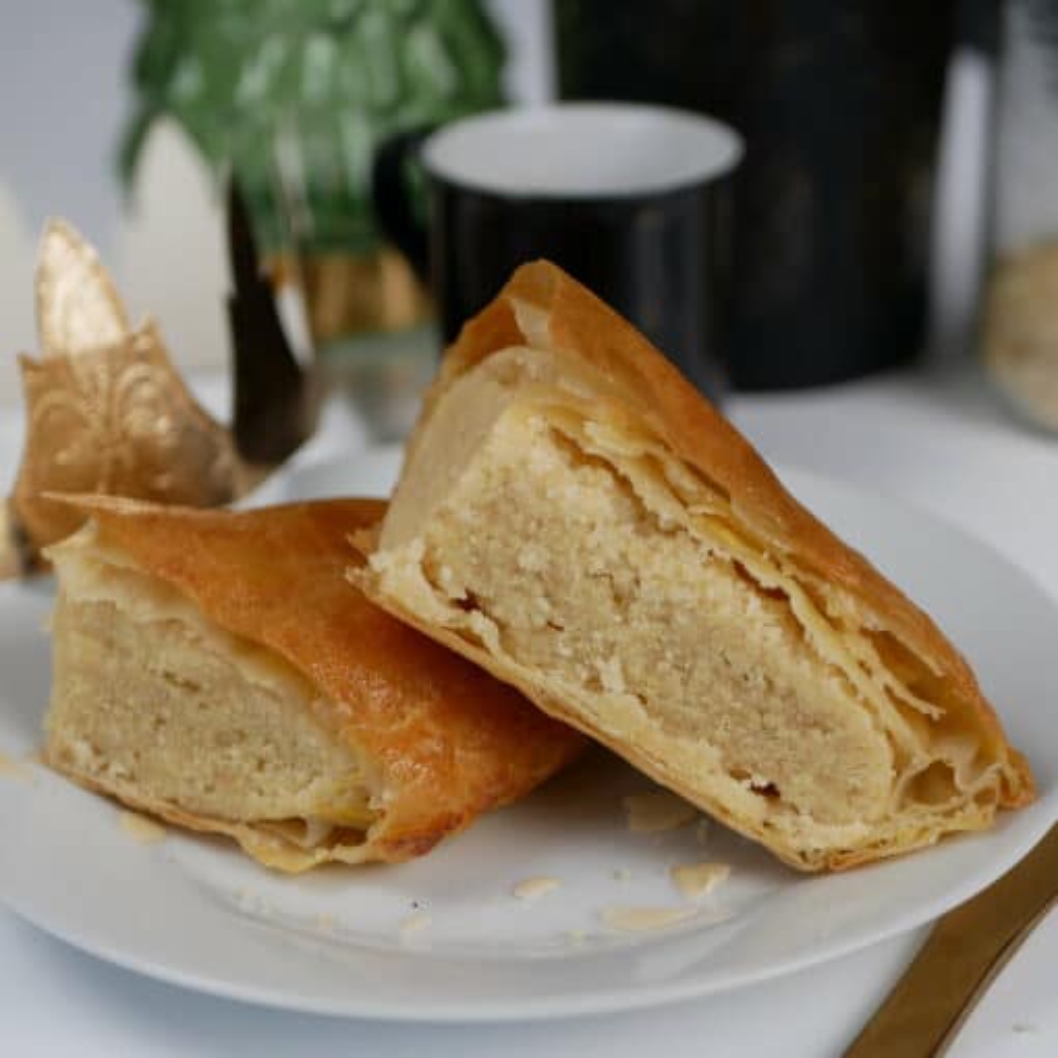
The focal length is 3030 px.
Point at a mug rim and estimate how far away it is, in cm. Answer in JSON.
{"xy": [577, 119], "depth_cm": 74.8}
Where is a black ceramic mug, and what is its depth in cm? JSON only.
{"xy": [579, 216], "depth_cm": 68.2}
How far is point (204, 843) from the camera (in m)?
0.554
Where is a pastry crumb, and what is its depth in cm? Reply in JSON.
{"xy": [644, 917], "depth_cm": 53.0}
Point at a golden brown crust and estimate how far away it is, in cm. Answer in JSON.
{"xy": [727, 474], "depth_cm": 53.6}
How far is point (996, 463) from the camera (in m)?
0.781
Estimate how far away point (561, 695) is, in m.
0.540
